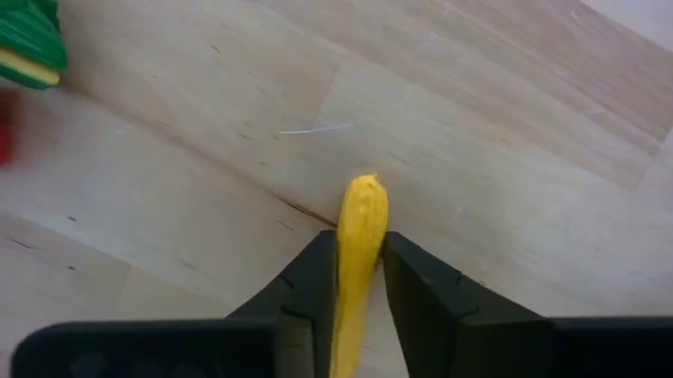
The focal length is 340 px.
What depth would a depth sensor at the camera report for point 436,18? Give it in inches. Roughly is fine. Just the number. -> 4
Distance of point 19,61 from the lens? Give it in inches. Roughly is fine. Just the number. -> 4
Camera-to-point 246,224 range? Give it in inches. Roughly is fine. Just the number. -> 4
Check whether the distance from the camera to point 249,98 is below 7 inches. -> yes
